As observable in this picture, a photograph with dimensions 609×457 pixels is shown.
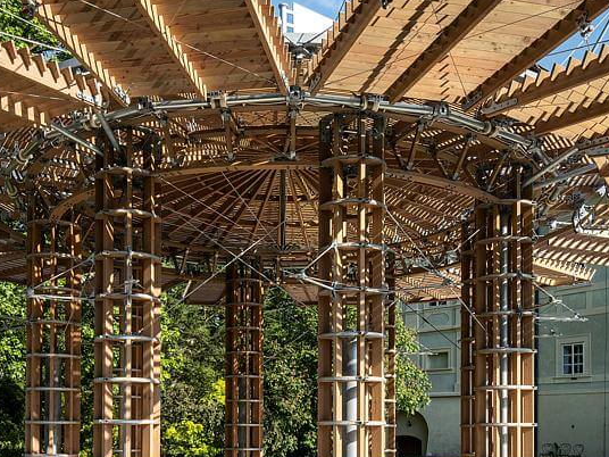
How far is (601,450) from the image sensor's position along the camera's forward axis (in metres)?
37.3

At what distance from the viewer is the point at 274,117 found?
11960 millimetres

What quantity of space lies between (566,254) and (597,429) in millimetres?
22365

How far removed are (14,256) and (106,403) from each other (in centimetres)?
732

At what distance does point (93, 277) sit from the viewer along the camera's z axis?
11578 millimetres

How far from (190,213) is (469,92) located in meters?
8.05

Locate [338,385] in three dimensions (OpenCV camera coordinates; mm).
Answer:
(373, 1760, 10140)

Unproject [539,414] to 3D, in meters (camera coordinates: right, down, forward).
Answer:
(10.45, 8.24, 40.47)

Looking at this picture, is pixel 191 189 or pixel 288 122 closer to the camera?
pixel 288 122

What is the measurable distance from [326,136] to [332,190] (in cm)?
70

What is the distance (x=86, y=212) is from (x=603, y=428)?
2975cm

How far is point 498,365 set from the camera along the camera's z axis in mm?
11940

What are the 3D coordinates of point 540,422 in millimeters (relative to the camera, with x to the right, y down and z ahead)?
(10483, 8581, 40426)

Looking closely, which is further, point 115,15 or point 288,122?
point 288,122

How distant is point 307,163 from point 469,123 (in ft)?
7.63

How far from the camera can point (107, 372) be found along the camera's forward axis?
35.4ft

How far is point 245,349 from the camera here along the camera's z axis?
695 inches

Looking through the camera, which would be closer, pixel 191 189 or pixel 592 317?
pixel 191 189

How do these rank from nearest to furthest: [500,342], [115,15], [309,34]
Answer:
1. [115,15]
2. [500,342]
3. [309,34]

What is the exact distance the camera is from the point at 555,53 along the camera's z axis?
9.48m

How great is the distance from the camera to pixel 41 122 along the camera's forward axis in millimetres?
10817

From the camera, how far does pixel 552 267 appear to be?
18.5 meters

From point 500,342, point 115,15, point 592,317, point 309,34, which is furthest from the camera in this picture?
point 592,317
